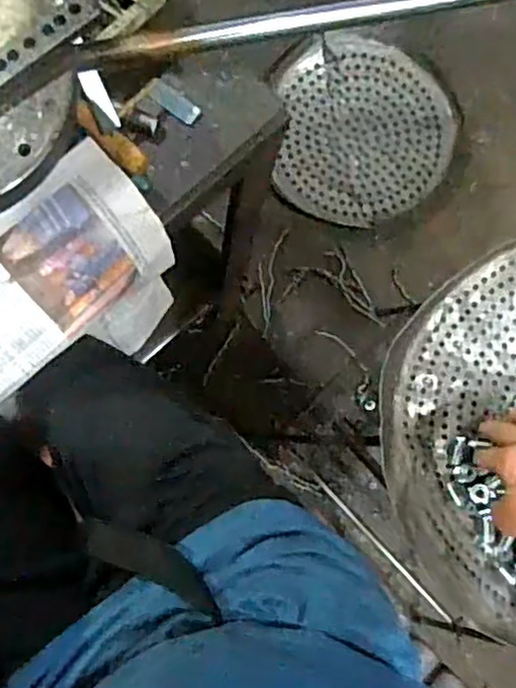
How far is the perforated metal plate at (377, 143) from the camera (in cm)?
128.4
